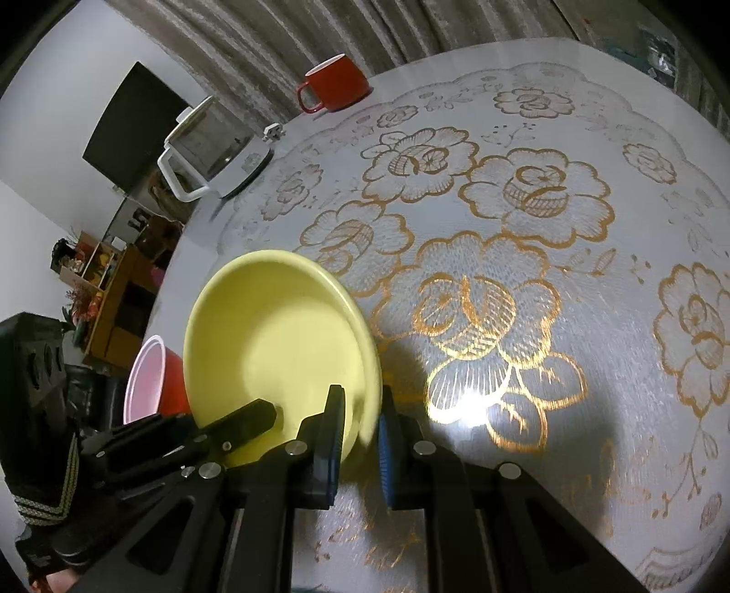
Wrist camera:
The point at x=238, y=150 is more remote from the camera than the point at x=331, y=184 by 10.4 cm.
The Euclidean distance from the point at x=238, y=150 to the point at x=414, y=379 measures 44.5 cm.
The point at x=336, y=263 sits 20.9 cm from the camera.
The distance between the camera and the point at x=414, y=379 comes out to 14.3 cm.
The camera is separated from the point at x=330, y=318 by 13.9 cm.
Behind the point at x=431, y=338, at a greater camera distance, sits the point at x=133, y=255, by 189.2 cm.
